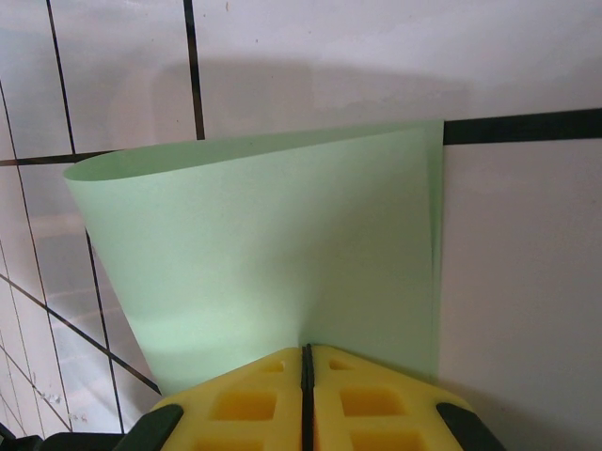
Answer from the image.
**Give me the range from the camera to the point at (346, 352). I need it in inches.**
3.4 inches

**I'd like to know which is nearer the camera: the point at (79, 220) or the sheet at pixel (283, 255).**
the sheet at pixel (283, 255)

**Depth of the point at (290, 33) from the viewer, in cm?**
7.9 centimeters

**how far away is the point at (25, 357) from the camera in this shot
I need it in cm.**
33.7 centimeters

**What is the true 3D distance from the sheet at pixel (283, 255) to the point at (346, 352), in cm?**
2.7 centimeters

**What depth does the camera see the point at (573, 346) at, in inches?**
2.2 inches

